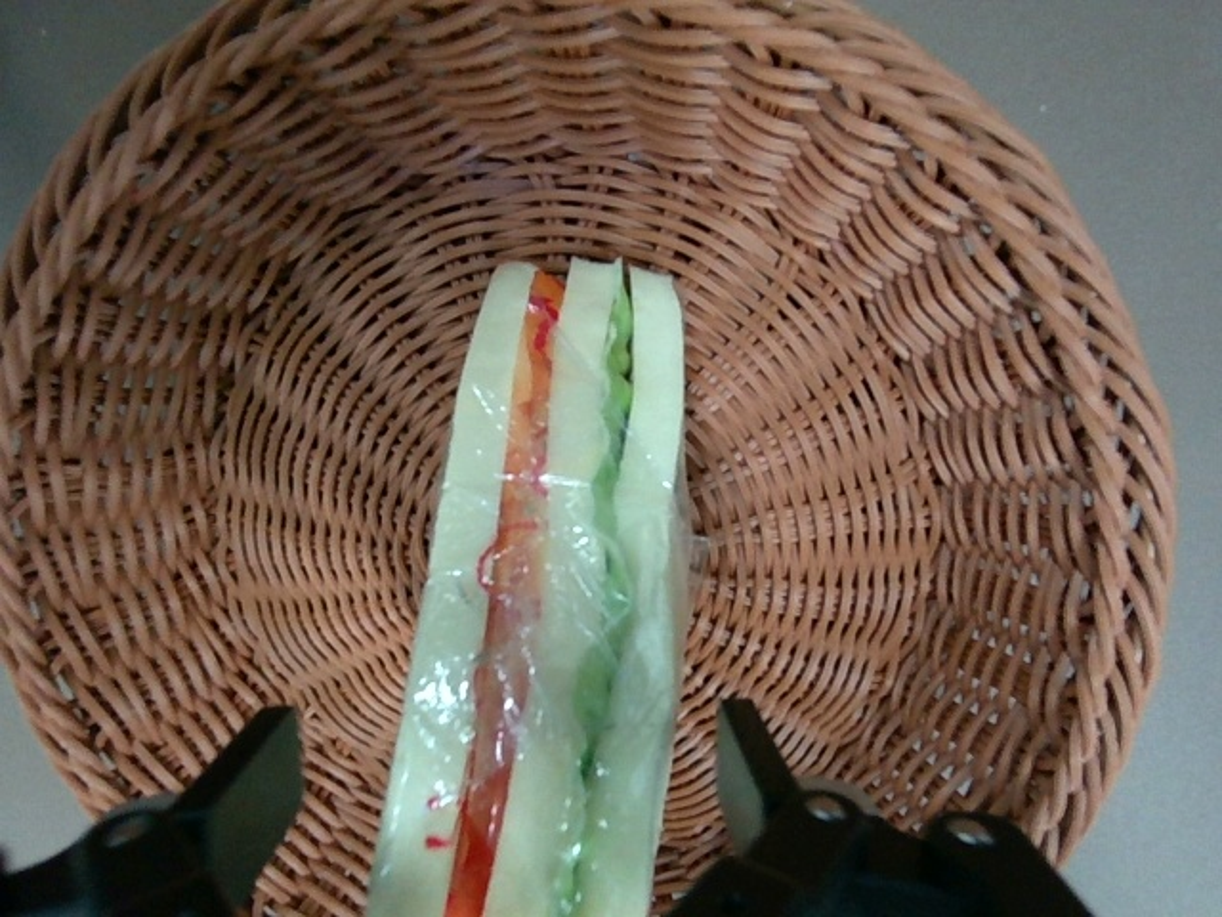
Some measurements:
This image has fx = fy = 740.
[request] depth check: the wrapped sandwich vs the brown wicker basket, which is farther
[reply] Depth comparison of the wrapped sandwich and the brown wicker basket: the farther is the brown wicker basket.
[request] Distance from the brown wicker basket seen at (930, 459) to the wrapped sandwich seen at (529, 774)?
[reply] The real-world distance between the wrapped sandwich seen at (529, 774) and the brown wicker basket seen at (930, 459) is approximately 13.9 centimeters.
